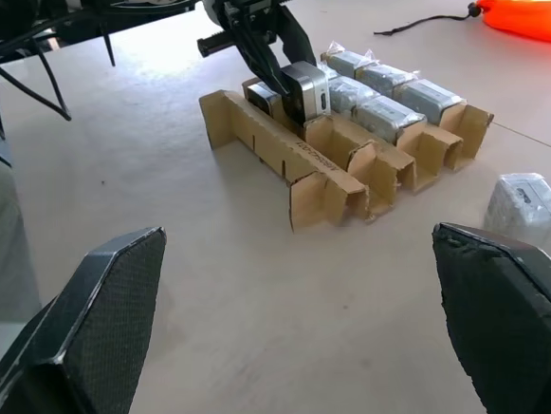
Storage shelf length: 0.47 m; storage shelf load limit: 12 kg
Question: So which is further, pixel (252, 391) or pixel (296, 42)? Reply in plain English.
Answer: Pixel (296, 42) lies farther out.

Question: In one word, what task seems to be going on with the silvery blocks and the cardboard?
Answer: Packing

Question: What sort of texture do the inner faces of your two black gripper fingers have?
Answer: A fine mesh-like texture

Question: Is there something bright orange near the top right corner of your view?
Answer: Yes, there is.

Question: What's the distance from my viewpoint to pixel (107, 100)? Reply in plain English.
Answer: It's 442mm away.

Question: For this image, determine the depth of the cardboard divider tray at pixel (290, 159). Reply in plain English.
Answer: It's 280mm away.

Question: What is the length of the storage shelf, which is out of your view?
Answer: 0.47 m

